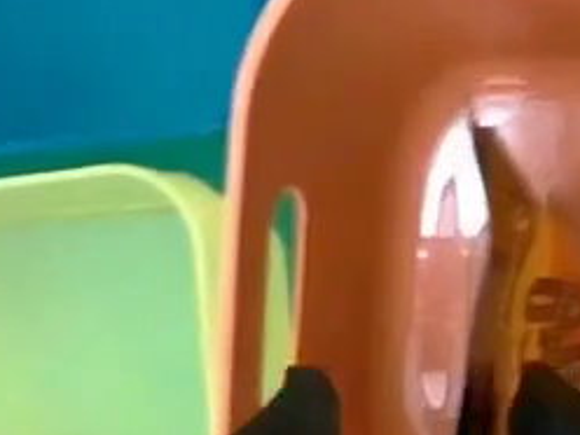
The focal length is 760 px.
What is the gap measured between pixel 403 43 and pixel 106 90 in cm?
12.1

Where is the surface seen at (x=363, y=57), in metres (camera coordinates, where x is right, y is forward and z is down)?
(0.015, 0.151, -0.031)

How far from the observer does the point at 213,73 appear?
0.234m

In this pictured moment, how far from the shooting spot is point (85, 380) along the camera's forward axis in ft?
0.827

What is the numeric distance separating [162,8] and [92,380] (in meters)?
0.120

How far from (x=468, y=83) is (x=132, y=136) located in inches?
4.43

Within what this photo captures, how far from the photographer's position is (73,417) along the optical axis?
255 mm

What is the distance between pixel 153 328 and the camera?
0.792 ft

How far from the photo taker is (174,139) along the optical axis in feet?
0.783

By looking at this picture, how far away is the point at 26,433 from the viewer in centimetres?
26.2

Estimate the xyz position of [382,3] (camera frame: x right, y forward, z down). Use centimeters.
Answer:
(1.7, 14.2, -3.9)

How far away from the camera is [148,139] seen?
0.242 m

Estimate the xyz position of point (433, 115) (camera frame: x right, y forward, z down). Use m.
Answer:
(0.034, 0.180, -0.024)

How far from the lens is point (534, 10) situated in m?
0.153

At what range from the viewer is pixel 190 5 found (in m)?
0.236
